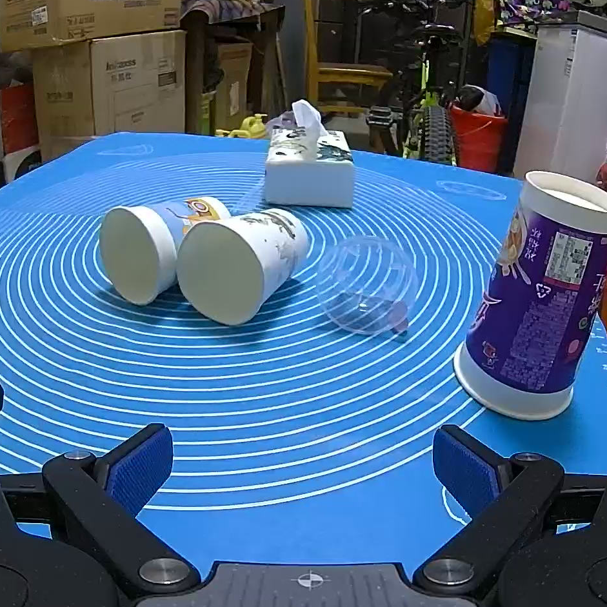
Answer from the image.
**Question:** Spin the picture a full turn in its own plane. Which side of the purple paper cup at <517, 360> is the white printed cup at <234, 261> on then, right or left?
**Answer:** Left

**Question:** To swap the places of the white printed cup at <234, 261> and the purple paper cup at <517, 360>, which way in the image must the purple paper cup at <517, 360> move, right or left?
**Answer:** Left

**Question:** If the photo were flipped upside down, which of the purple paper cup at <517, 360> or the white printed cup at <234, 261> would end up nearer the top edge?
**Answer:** The purple paper cup

